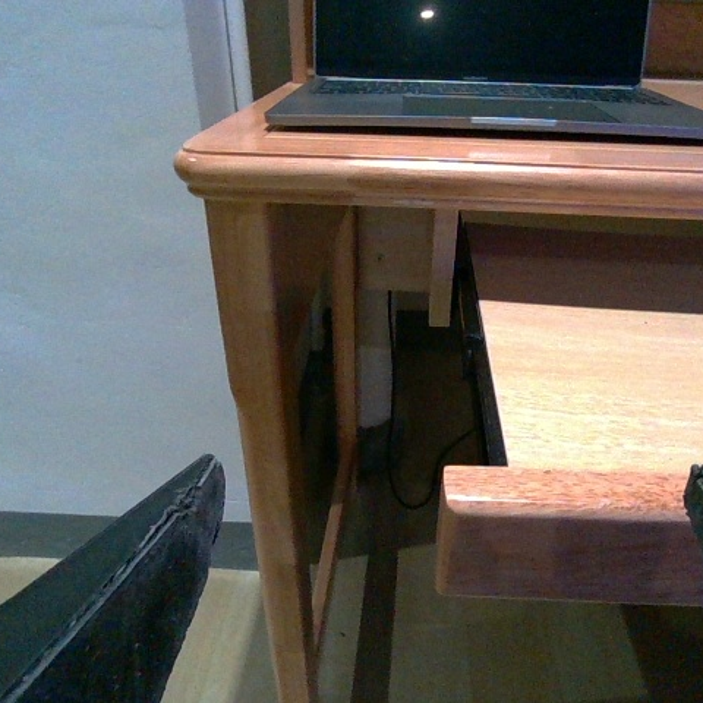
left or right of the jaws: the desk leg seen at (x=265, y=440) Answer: Left.
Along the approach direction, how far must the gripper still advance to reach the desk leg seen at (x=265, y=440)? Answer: 258 mm.
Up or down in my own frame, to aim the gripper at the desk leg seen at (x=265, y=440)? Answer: Down.
